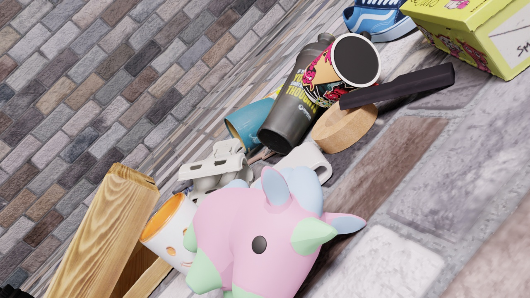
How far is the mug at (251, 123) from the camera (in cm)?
75.2
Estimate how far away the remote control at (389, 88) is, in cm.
46.2
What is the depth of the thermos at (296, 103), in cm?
66.2
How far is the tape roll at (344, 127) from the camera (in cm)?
52.6
